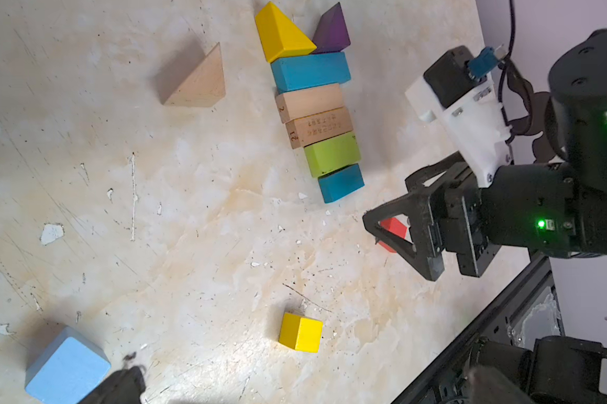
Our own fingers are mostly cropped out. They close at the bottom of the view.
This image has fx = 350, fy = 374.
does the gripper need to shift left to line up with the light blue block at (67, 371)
Yep.
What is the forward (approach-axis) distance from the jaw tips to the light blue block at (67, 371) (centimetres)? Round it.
7 cm.
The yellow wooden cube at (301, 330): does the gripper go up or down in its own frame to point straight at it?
Down.
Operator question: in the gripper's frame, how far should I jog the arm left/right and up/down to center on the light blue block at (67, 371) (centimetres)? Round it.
Left: 13 cm, down: 8 cm.
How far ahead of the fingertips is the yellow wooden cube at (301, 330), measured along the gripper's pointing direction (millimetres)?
151 mm.
